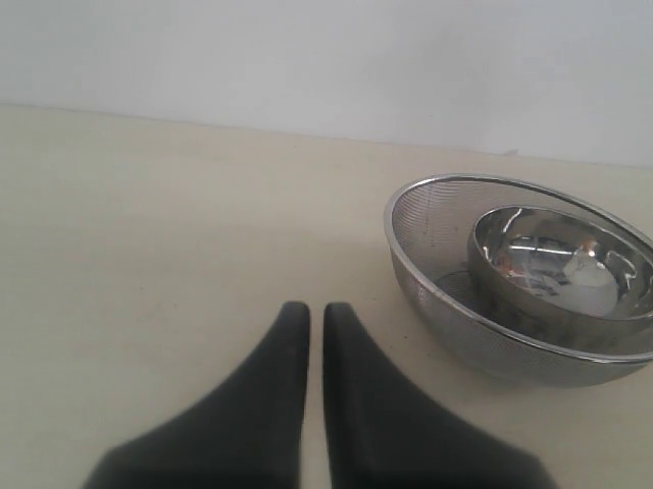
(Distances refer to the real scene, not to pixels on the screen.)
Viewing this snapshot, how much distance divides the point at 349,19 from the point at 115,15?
0.275 meters

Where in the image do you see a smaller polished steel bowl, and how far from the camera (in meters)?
(552, 255), 0.352 meters

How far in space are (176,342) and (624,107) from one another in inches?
26.02

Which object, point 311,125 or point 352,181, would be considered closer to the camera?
point 352,181

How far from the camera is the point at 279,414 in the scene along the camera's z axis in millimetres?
68

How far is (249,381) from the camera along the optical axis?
7.8 cm

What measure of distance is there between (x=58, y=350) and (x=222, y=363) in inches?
3.87

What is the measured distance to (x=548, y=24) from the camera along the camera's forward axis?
0.621 metres

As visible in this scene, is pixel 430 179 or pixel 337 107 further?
pixel 337 107

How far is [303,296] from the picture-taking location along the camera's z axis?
371 mm

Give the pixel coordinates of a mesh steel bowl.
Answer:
[429, 245]

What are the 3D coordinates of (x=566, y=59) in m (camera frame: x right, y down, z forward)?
(0.308, -0.207, 0.646)

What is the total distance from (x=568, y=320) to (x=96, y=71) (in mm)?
600

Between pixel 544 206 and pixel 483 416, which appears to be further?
pixel 544 206

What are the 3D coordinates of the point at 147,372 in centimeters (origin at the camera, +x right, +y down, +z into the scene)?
(-10.4, 8.8, 29.7)

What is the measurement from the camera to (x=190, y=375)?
0.297 m

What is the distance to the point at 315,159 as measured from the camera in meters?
0.599

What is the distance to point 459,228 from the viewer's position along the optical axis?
39.4 cm

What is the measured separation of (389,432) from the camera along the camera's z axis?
0.060 metres
